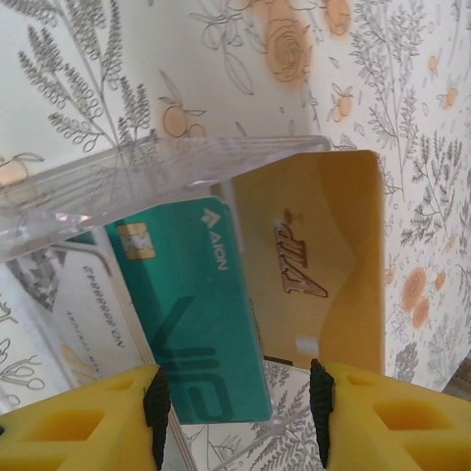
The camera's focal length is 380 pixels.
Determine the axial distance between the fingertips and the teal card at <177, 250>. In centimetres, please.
Roughly 2.2 cm.

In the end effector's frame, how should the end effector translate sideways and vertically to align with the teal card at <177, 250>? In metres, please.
Move 0.017 m left and 0.024 m up.

